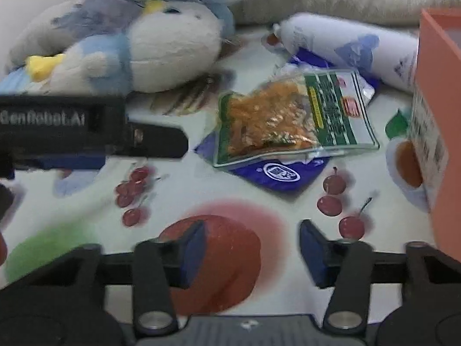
Operator: If the camera had to dodge the green snack packet at (315,114), which way should it dodge, left or right? Answer in JSON.
Robot: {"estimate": "left"}
Operator: If a grasp were aimed at the exact centre of this view, on which side of the gripper would the green snack packet at (315,114) be, left or right? Answer in JSON.
Robot: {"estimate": "right"}
